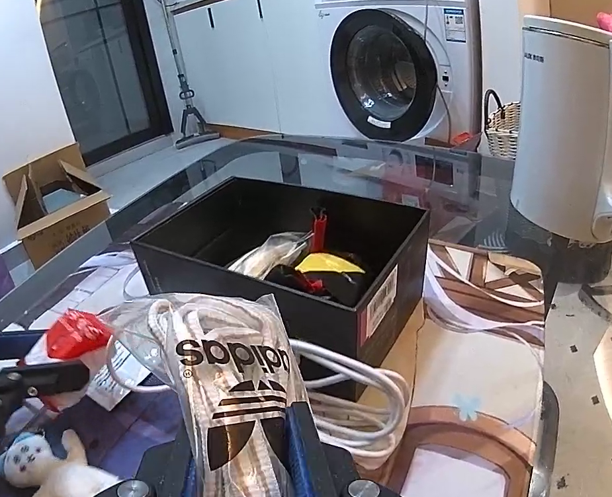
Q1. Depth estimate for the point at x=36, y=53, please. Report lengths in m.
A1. around 1.166 m

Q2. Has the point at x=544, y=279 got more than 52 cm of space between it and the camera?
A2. no

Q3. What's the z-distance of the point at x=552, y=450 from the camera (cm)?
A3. around 58.3 cm

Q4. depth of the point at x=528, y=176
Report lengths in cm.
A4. around 40.2 cm

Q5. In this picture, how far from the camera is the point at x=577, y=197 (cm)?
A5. around 35.2 cm

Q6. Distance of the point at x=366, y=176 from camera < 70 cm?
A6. yes

